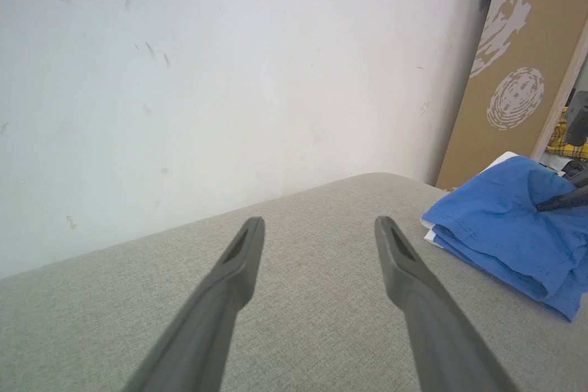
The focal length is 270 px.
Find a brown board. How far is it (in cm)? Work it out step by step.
Position in the image: (520, 81)
Opposite edges: (471, 71), (555, 101)
Size in pixels = √((555 - 471)² + (101 - 71)²) = 89 px
Physical size ≈ 24.8 cm
Distance from the camera = focal length × physical size / size in pixels = 270 × 24.8 / 89 = 75.2 cm
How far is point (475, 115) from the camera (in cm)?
86.6
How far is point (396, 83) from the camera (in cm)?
73.0
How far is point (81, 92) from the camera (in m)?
0.32
